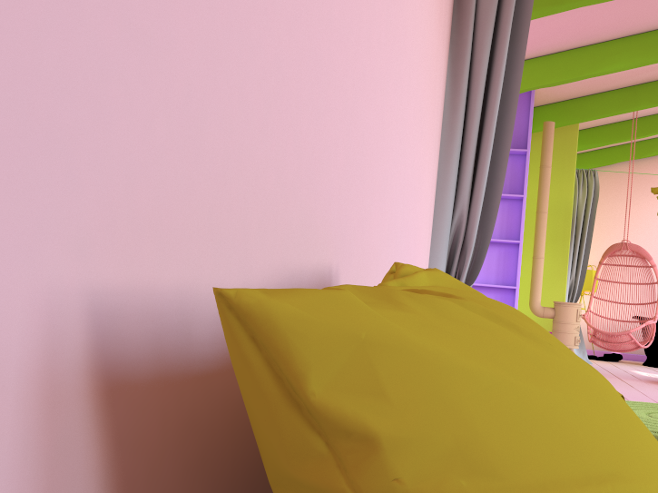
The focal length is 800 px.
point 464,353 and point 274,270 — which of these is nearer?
point 464,353

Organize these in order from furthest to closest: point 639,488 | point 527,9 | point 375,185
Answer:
point 527,9
point 375,185
point 639,488

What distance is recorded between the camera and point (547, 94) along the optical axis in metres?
9.04

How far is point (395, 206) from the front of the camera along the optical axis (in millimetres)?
2466

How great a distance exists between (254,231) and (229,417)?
9.8 inches

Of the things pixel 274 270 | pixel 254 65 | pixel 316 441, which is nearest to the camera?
pixel 316 441

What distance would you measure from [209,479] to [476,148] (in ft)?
10.2

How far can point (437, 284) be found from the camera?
1.22m

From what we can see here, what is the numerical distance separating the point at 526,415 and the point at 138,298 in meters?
0.37

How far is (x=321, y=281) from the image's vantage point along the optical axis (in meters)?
1.53

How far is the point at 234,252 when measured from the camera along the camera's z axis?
1.02 metres

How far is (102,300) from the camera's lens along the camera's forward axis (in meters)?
0.69

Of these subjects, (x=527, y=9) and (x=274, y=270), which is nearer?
(x=274, y=270)

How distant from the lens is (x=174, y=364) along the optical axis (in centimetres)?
85

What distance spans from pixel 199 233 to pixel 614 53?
287 inches

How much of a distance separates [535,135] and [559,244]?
4.71ft

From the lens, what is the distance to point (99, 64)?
66cm

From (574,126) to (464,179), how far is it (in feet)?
23.2

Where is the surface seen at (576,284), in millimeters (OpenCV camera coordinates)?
(3518, 543, 11460)

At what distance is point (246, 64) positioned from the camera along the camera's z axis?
1.01 m

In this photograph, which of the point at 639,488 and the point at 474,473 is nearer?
the point at 474,473

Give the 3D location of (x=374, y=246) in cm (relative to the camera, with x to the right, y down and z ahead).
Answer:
(12, 0, 213)

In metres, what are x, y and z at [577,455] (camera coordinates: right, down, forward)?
(0.22, 0.19, 0.72)
